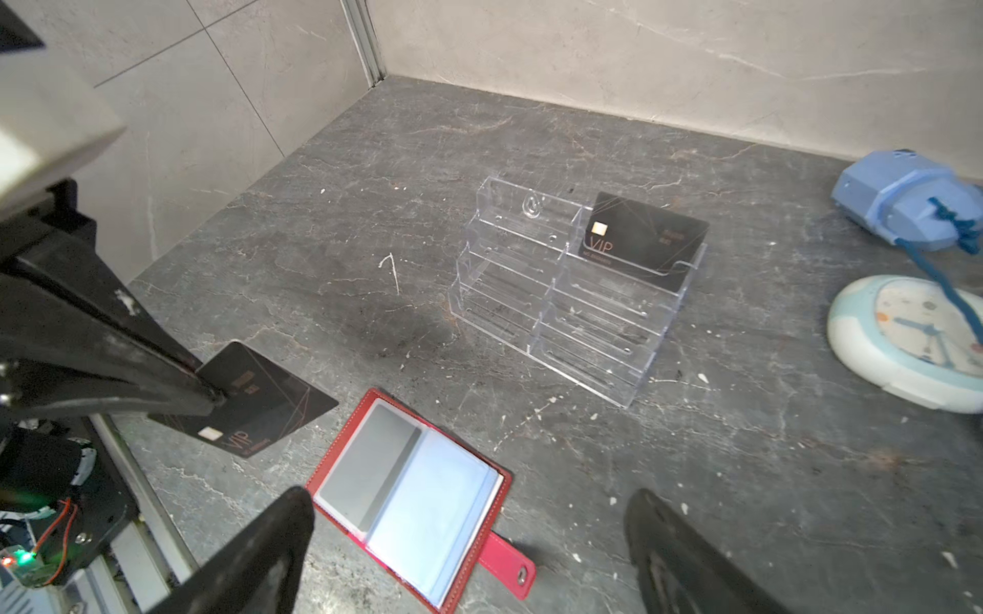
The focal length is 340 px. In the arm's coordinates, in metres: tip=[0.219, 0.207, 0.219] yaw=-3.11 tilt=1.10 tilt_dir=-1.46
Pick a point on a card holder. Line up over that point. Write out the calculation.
Card holder: pixel (489, 551)
Spot straight below the gripper: (510, 546)
Offset right in the picture ≈ -0.016 m
Offset up in the picture ≈ -0.002 m
Picture right, in the arm's axes = (cos(yaw), sin(yaw)) = (cos(-3.11), sin(-3.11)) = (-1.000, -0.032)
Picture up, in the arm's axes = (-sin(yaw), cos(yaw)) = (0.032, -1.000)
Move = offset right * picture right + offset up * picture up = -0.016 * (-1.000, -0.032) + (-0.002) * (0.032, -1.000) = (0.016, 0.003) m
New position = tip + move = (0.219, 0.207) + (0.016, 0.003) = (0.235, 0.210) m
Length of the move = sqrt(0.016^2 + 0.003^2) = 0.016 m
Lined up before moving (within 0.02 m)? 0.016 < 0.02, so yes
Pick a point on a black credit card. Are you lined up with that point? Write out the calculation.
Black credit card: pixel (640, 239)
Spot straight below the gripper: (510, 546)
Offset right in the picture ≈ 0.127 m
Offset up in the picture ≈ 0.194 m
Picture right, in the arm's axes = (cos(yaw), sin(yaw)) = (cos(-3.11), sin(-3.11)) = (-1.000, -0.032)
Picture up, in the arm's axes = (-sin(yaw), cos(yaw)) = (0.032, -1.000)
Move = offset right * picture right + offset up * picture up = 0.127 * (-1.000, -0.032) + 0.194 * (0.032, -1.000) = (-0.121, -0.198) m
New position = tip + move = (0.219, 0.207) + (-0.121, -0.198) = (0.098, 0.009) m
Length of the move = sqrt((-0.121)^2 + (-0.198)^2) = 0.232 m
Lined up (within 0.02 m)? 0.232 >= 0.02, so no
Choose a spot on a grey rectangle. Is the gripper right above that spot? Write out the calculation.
Grey rectangle: pixel (363, 476)
Spot straight below the gripper: (510, 546)
Offset right in the picture ≈ -0.124 m
Offset up in the picture ≈ 0.050 m
Picture right, in the arm's axes = (cos(yaw), sin(yaw)) = (cos(-3.11), sin(-3.11)) = (-1.000, -0.032)
Picture up, in the arm's axes = (-sin(yaw), cos(yaw)) = (0.032, -1.000)
Move = offset right * picture right + offset up * picture up = -0.124 * (-1.000, -0.032) + 0.050 * (0.032, -1.000) = (0.126, -0.046) m
New position = tip + move = (0.219, 0.207) + (0.126, -0.046) = (0.345, 0.161) m
Length of the move = sqrt(0.126^2 + (-0.046)^2) = 0.134 m
Lined up (within 0.02 m)? 0.134 >= 0.02, so no
